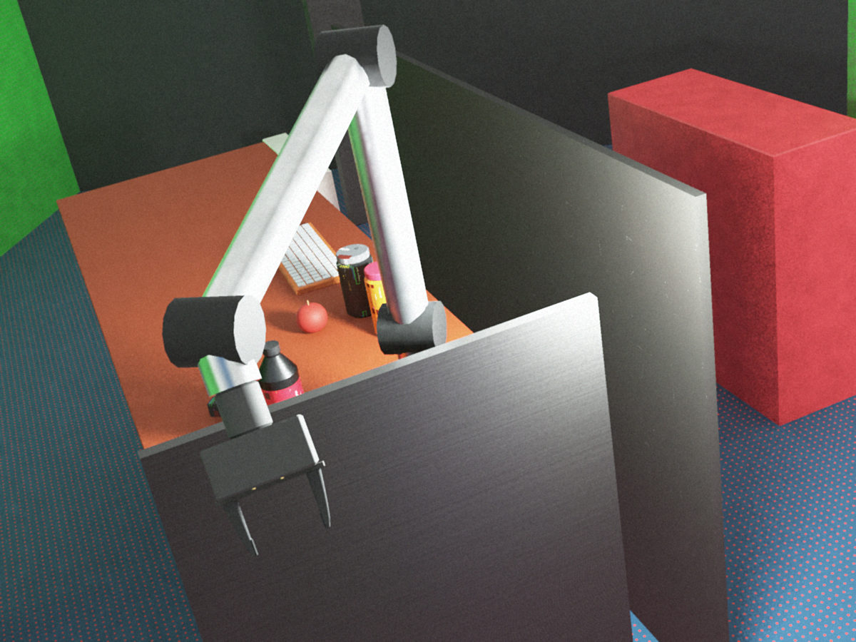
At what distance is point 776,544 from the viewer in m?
2.719

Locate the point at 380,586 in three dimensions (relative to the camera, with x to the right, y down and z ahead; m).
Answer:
(-0.069, 0.385, 1.612)

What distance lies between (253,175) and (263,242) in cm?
185.5

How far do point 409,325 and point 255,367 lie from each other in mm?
460

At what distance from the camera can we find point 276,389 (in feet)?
5.965

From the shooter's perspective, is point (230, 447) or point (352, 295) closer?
point (230, 447)

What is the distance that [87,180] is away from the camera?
6081 mm

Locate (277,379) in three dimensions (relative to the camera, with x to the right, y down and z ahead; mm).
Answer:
(-245, 96, 1812)

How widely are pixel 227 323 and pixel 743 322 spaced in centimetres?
219.7

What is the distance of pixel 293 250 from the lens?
2.558m

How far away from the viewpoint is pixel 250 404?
49.98 inches

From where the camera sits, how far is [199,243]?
273.8 cm

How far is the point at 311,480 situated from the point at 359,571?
35.4cm

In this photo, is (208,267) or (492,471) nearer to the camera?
(492,471)

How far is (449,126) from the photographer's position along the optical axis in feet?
8.848

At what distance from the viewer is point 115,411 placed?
151.72 inches

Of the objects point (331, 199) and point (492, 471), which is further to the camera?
point (331, 199)
